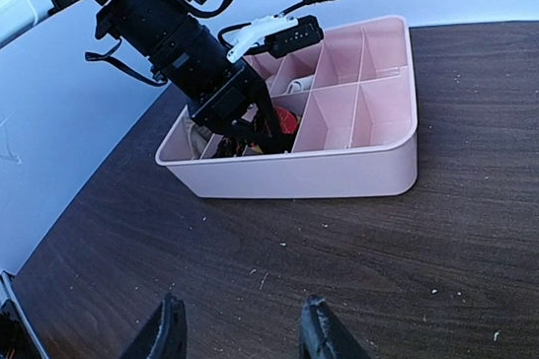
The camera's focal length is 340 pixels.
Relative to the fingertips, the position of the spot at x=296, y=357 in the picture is lower.
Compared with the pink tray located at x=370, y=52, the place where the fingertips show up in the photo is lower.
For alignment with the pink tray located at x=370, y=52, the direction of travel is right.
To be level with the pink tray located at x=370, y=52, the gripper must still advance 0.366 meters.
